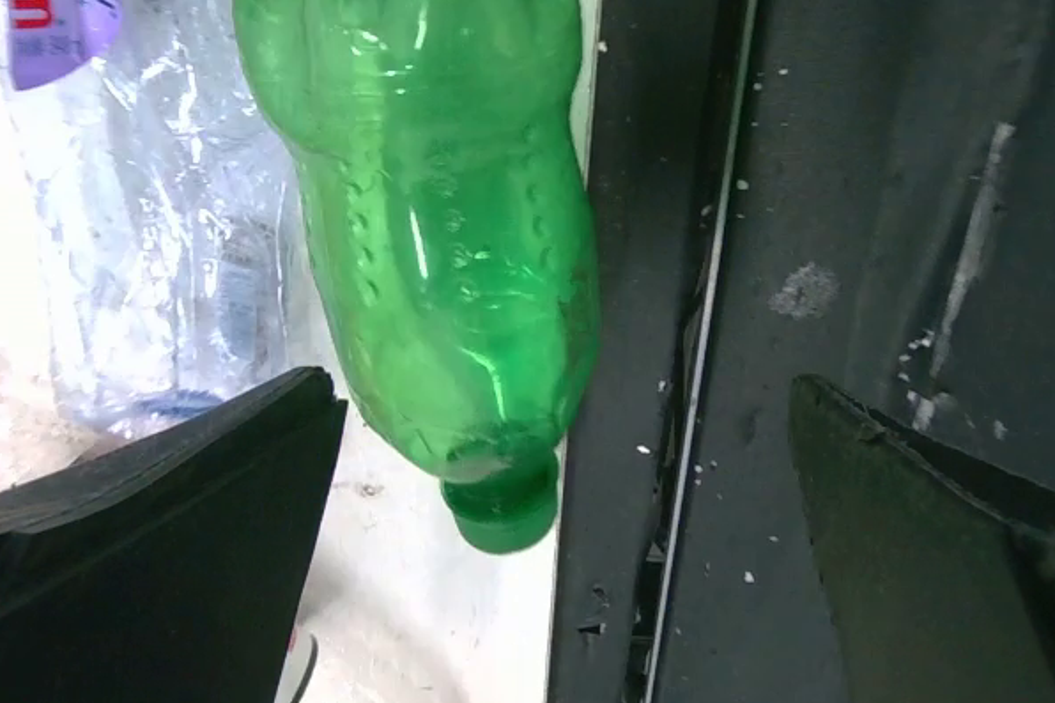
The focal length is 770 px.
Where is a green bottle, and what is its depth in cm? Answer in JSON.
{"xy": [404, 7], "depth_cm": 11.4}
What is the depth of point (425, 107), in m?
0.121
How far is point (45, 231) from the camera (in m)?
0.204
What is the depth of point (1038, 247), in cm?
19.8
